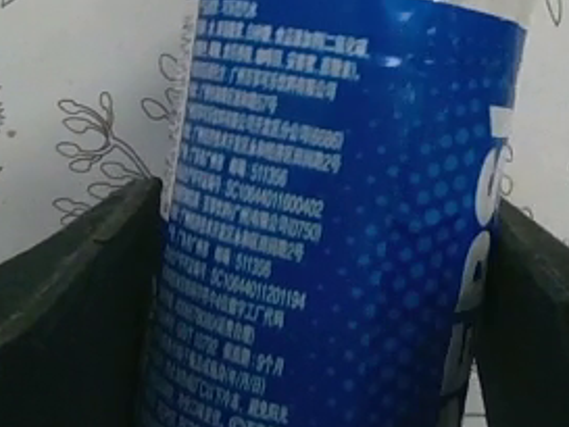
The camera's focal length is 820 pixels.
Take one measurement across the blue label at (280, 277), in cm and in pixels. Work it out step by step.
Real size ≈ 4.5 cm
Edge pixels: (166, 263), (480, 302)
Size in pixels = √((480 - 166)² + (302 - 263)²) = 316 px
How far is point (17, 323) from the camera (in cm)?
8.2
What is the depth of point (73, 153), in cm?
17.3
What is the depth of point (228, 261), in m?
0.11
